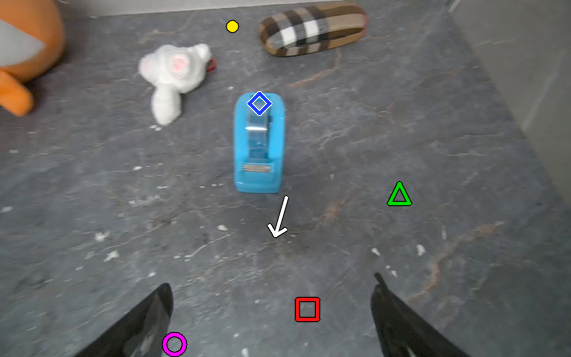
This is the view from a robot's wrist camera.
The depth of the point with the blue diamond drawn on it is 20.2 centimeters.
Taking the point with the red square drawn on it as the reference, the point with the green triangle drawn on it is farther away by 4.1 centimeters.
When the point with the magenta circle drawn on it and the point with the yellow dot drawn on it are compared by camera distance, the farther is the point with the yellow dot drawn on it.
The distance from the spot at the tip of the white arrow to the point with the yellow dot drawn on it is 30.7 centimeters.
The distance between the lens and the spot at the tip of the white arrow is 20.8 centimeters.
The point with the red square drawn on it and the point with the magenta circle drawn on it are 12.1 centimeters apart.
